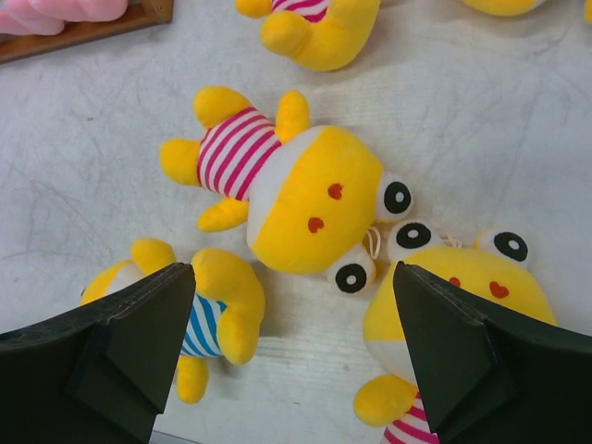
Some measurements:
### How far laterally do the gripper fingers have to travel to be aligned with the pink plush at pixel (x=68, y=14) in centimetres? Say it as you would aloud.
Twenty-four centimetres to the left.

### Does reaching the yellow toy at pixel (x=228, y=302) mean moving the hand left or right?
Left.

### depth from camera for the yellow toy at pixel (x=228, y=302)
Measure in centimetres. Say it as you would aloud.
Twenty-nine centimetres.

### How far to go forward till I'm level with the pink plush at pixel (x=68, y=14) in centimetres? Say it as you would aloud.
Thirty-three centimetres.

